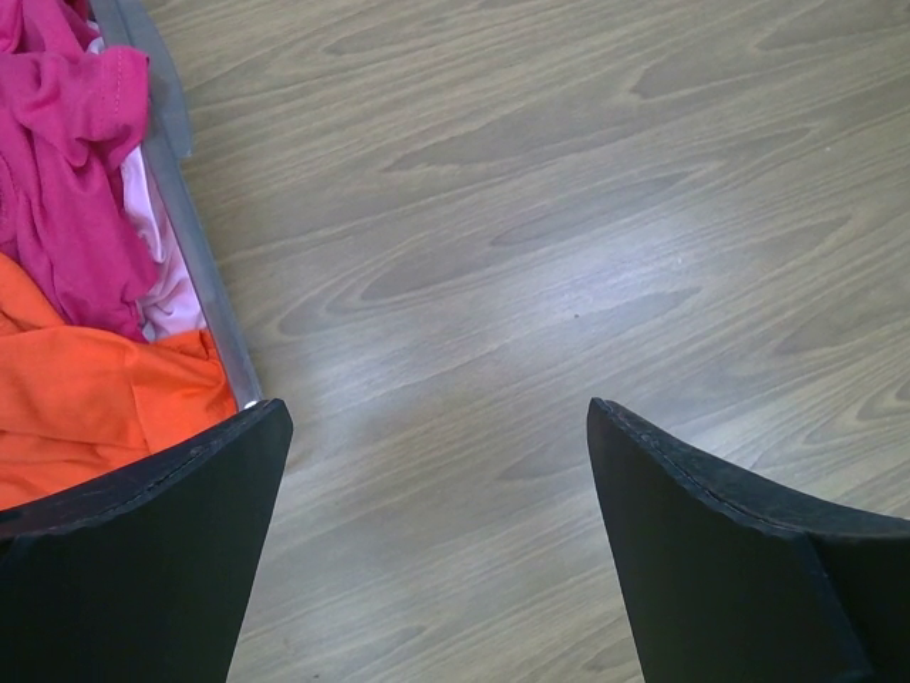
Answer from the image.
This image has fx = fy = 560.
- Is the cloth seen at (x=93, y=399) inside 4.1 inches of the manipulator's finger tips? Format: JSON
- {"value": false}
